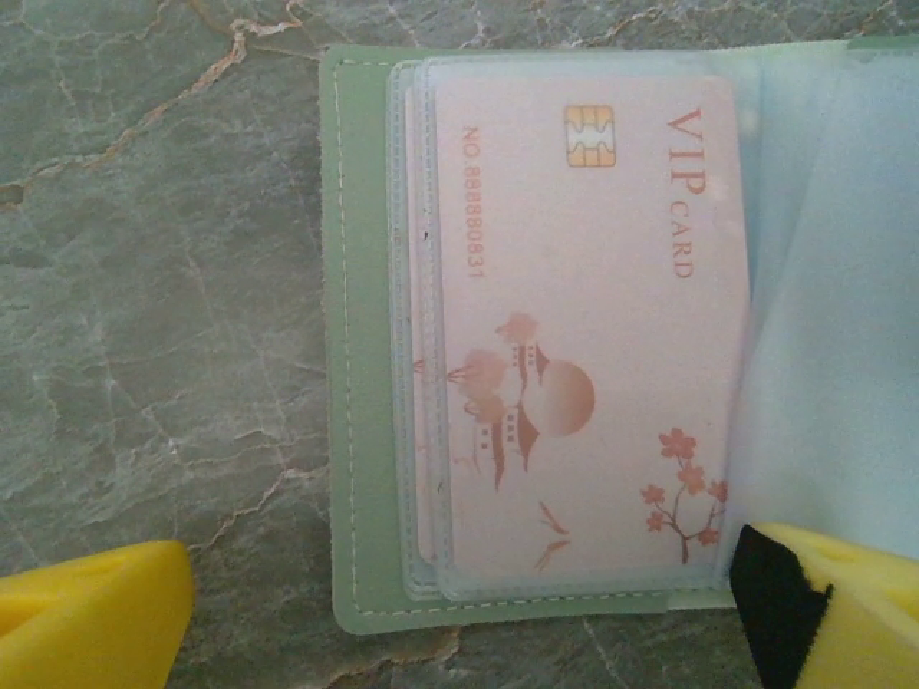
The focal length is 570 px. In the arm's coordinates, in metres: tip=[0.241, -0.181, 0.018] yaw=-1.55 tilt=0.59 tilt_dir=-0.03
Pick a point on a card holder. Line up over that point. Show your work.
Card holder: pixel (345, 431)
Where the gripper would land: (459, 551)
Error right in the picture ≈ -0.021 m
Error up in the picture ≈ 0.020 m
Picture right, in the arm's axes = (cos(yaw), sin(yaw)) = (cos(-1.55), sin(-1.55)) = (0.021, -1.000)
Picture up, in the arm's axes = (-sin(yaw), cos(yaw)) = (1.000, 0.021)
Move = error right · picture right + error up · picture up = -0.021 · (0.021, -1.000) + 0.020 · (1.000, 0.021) = (0.020, 0.021) m
New position = tip + move = (0.241, -0.181) + (0.020, 0.021) = (0.261, -0.160) m
Distance to move = √(0.020² + 0.021²) = 0.029 m
Lined up before the move (within 0.02 m)? 0.029 ≥ 0.02, so no
